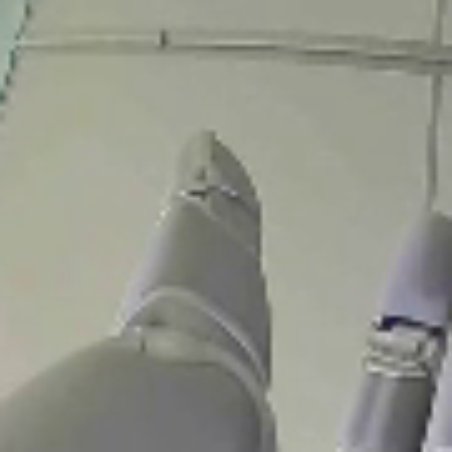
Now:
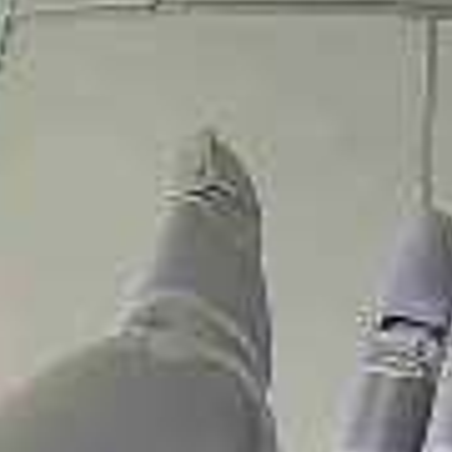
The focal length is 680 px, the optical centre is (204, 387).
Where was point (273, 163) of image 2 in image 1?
[274, 212]
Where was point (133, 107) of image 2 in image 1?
[136, 147]
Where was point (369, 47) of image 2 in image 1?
[373, 101]
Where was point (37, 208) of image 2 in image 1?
[37, 241]
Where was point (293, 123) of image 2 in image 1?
[295, 173]
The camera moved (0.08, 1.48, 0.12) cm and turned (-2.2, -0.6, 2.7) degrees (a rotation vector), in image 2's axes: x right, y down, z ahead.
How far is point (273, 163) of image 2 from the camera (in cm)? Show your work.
Match in image 1: (274, 212)
Lens distortion: too large to triangulate
Depth by eye ≈ 101.0 cm
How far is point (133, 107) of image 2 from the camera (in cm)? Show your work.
Match in image 1: (136, 147)
Lens distortion: too large to triangulate
Depth by eye ≈ 110.6 cm
